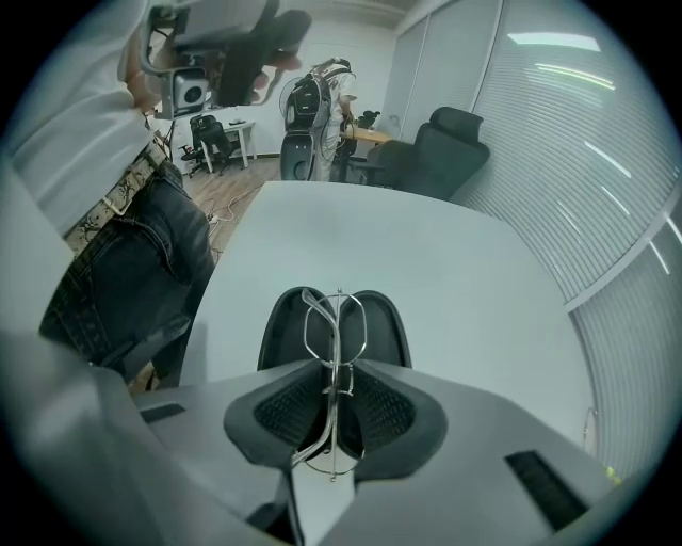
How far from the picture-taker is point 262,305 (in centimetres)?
18.7

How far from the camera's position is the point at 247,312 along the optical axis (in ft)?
0.587

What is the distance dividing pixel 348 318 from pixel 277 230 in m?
0.202

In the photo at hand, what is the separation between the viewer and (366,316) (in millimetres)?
164

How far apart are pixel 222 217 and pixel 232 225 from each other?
0.222m

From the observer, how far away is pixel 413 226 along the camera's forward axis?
330 millimetres

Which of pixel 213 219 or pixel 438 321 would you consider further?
pixel 213 219

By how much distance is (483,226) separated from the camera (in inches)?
15.96

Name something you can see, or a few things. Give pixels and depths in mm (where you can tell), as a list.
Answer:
- glasses case [280, 338]
- white table [447, 256]: 288 mm

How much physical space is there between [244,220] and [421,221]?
385 millimetres

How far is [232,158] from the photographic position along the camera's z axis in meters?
1.977

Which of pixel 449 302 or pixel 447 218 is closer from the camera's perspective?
pixel 449 302

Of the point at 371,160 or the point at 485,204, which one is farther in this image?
the point at 371,160

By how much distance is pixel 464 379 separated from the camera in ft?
0.516

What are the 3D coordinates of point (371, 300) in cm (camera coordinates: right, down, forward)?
(3.1, 2.5, 17.0)

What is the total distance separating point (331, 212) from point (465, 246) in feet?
1.032

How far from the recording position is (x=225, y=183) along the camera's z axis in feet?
5.571

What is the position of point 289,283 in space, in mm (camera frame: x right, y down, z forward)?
(-72, 8, 212)
